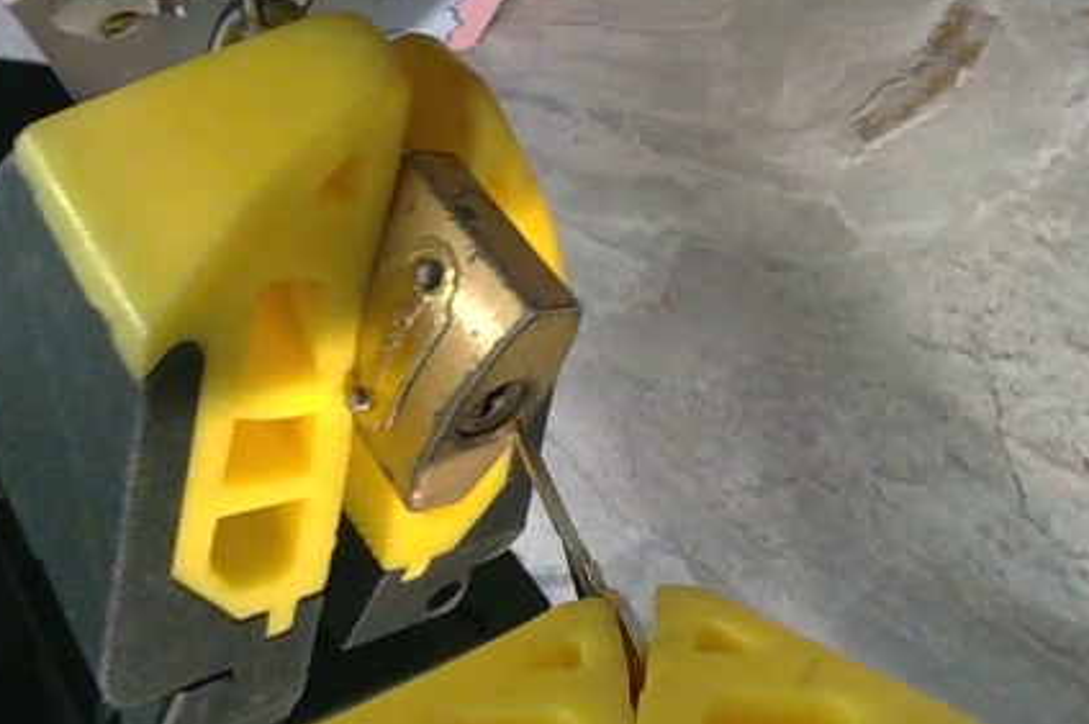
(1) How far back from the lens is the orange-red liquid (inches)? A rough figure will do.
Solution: I don't see the orange-red liquid anywhere in the frame.
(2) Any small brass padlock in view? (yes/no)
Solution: Yes
